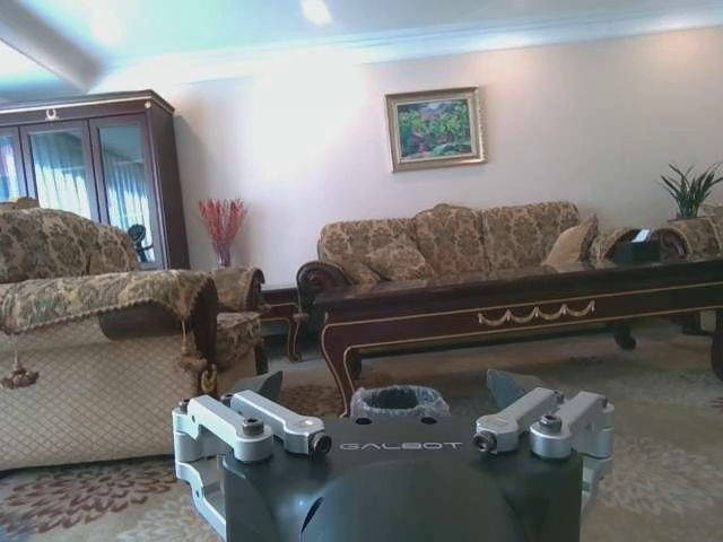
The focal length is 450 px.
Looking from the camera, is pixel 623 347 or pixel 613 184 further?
pixel 613 184

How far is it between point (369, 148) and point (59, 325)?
293.6 centimetres

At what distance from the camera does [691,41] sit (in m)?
3.827

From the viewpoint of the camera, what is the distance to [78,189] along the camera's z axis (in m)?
3.431

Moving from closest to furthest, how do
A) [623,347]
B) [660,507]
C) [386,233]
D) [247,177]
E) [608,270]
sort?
[660,507], [608,270], [623,347], [386,233], [247,177]

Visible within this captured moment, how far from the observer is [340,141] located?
12.541ft

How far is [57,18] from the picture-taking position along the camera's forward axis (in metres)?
3.107

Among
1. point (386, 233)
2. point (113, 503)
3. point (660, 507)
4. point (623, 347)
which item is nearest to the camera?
point (660, 507)

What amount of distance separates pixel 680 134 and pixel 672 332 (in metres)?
2.080

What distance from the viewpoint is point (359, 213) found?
12.606 ft

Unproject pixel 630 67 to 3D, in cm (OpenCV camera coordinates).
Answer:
(230.7, -183.3, 382.8)

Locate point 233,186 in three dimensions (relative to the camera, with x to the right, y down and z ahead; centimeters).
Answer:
(-112.8, -78.6, 382.3)

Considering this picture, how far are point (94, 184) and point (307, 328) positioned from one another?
6.623 ft

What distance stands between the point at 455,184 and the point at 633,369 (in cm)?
220.0

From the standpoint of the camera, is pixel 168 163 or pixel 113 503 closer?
pixel 113 503

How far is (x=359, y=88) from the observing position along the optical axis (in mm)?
3812

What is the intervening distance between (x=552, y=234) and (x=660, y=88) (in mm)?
1732

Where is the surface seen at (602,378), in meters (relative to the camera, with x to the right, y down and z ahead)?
(1.078, 0.456, 2.008)

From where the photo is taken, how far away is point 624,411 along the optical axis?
1617 mm

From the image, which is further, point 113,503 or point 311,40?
point 311,40

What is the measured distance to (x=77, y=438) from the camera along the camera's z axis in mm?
1509

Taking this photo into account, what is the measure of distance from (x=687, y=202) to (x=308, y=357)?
3.252 m

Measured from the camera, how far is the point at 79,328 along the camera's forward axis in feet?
4.537
